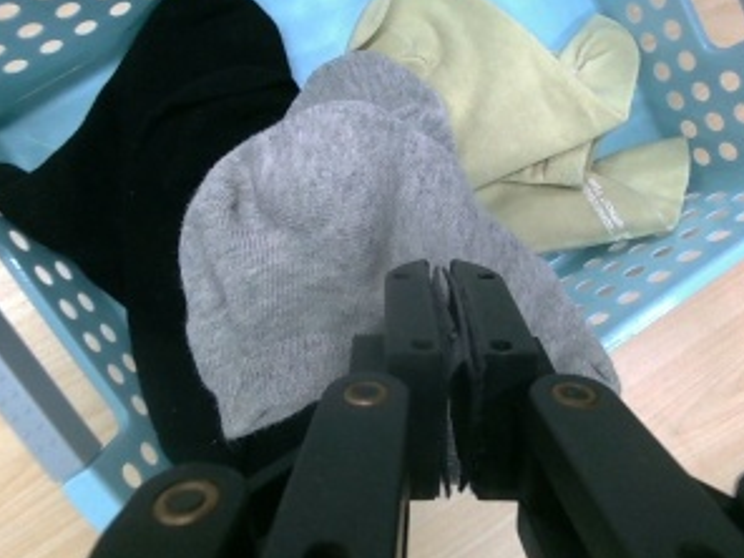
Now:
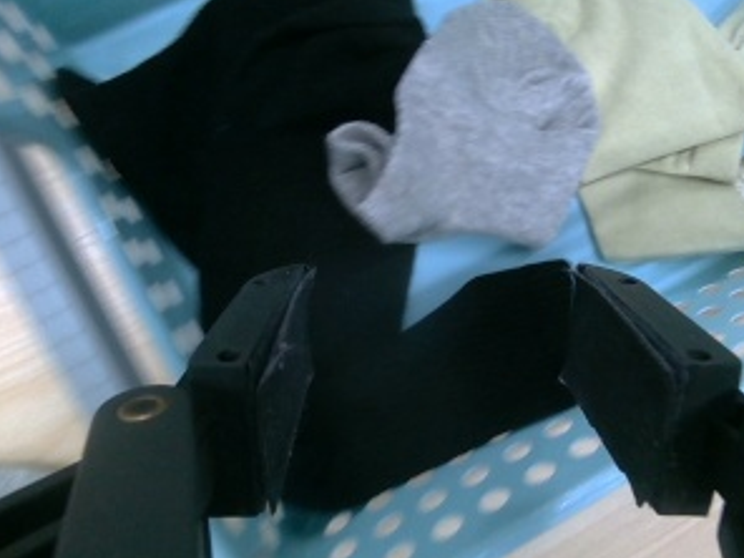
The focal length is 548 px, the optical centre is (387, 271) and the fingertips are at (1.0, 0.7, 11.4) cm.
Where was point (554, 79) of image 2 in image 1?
[415, 114]
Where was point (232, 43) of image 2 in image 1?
[131, 121]
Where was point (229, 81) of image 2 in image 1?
[132, 154]
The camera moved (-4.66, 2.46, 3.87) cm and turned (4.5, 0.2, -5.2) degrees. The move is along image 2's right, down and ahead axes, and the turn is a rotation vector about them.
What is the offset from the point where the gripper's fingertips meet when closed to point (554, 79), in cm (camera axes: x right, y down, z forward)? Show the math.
Match in image 1: (415, 114)
Lens distortion: small
With the camera's turn undone = (415, 114) rotated by (-4.5, -0.2, 5.2) degrees = (424, 163)
Parallax in x = 424 - 554 = -130 px
Pixels from centre = 424 - 387 = 37 px
Depth = (focal length * move right - pixels from centre * move ahead) / parallax = (548 * (-4.66) - 37 * 3.87) / (-130) = (-2553.68 - 143.19) / (-130) = -2696.87 / (-130) = 20.7 cm
Right of the camera = (x - centre x) * depth / focal length = (554 - 387) * 20.7 / 548 = 6.3 cm
Down from the camera = (y - centre y) * depth / focal length = (79 - 271) * 20.7 / 548 = -7.3 cm
Offset = (right, down, depth) - fingertips = (6.3, -7.3, 20.7) - (1.0, 0.7, 11.4) = (5.3, -8.0, 9.3) cm
Between the fingers? no
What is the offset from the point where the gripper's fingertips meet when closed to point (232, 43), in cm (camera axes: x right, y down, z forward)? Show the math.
Match in image 1: (131, 121)
Lens distortion: small
With the camera's turn undone = (131, 121) rotated by (-4.5, -0.2, 5.2) degrees = (146, 144)
Parallax in y = 144 - 43 = 101 px
Pixels from centre = 144 - 271 = -127 px
Depth = (focal length * move down - pixels from centre * move ahead) / parallax = (548 * 2.46 - (-127) * 3.87) / 101 = (1348.08 - (-491.49)) / 101 = 1839.57 / 101 = 18.2 cm
Right of the camera = (x - centre x) * depth / focal length = (232 - 387) * 18.2 / 548 = -5.1 cm
Down from the camera = (y - centre y) * depth / focal length = (43 - 271) * 18.2 / 548 = -7.6 cm
Offset = (right, down, depth) - fingertips = (-5.1, -7.6, 18.2) - (1.0, 0.7, 11.4) = (-6.1, -8.3, 6.8) cm
Between the fingers? no
